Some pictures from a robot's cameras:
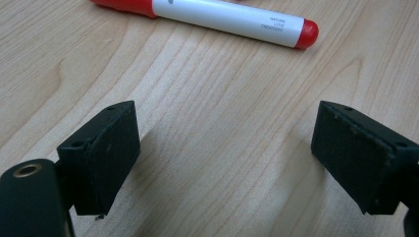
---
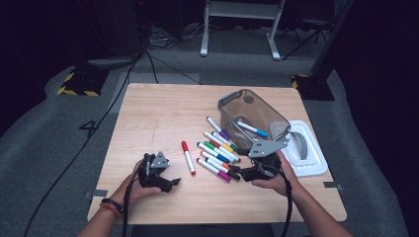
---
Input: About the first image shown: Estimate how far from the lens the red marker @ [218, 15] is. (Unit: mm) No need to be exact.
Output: 118 mm
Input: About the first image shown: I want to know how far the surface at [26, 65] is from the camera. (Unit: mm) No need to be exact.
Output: 120 mm
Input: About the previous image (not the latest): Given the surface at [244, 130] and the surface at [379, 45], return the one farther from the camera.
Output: the surface at [379, 45]
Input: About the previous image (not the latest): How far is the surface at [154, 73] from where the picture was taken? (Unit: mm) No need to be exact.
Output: 118 mm
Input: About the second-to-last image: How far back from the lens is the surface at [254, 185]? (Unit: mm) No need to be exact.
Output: 94 mm
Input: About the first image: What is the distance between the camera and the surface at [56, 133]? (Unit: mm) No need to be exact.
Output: 104 mm
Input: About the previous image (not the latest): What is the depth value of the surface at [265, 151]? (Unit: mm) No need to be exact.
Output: 100 mm
